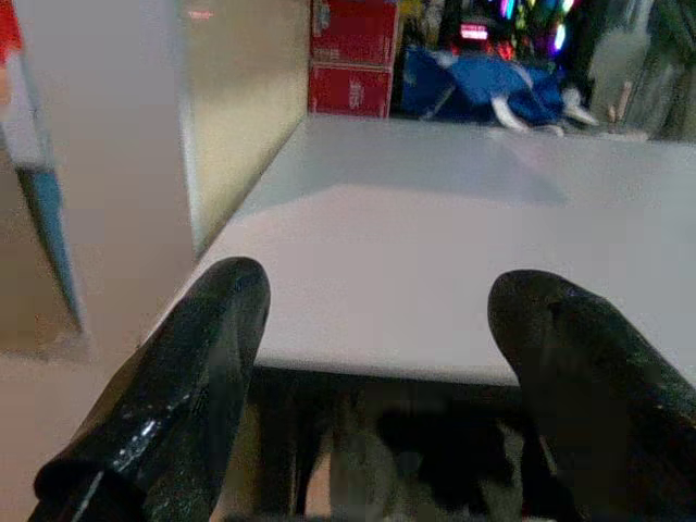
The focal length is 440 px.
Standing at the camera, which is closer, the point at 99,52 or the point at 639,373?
the point at 639,373

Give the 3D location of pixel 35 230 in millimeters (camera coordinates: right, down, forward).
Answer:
(-234, -20, 328)

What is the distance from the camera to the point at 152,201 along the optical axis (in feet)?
1.00

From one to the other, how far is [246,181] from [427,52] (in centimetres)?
61.1

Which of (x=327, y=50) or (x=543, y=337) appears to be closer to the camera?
(x=543, y=337)

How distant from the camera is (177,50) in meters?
0.28

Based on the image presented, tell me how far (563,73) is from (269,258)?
1.04 m

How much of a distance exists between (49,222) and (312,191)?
208 millimetres

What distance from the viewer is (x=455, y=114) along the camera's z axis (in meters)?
0.92

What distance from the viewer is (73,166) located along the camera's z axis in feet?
0.98

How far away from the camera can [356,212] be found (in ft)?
1.24

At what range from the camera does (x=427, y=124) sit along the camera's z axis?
28.93 inches

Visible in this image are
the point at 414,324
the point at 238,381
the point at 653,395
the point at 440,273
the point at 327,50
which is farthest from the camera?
the point at 327,50

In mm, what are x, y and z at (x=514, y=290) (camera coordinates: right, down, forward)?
(35, 7, 93)

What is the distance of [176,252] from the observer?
1.062 feet

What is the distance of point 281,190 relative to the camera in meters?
0.41

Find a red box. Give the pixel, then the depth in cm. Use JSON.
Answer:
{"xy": [353, 54], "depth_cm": 79.7}

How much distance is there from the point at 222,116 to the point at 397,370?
26.9 centimetres
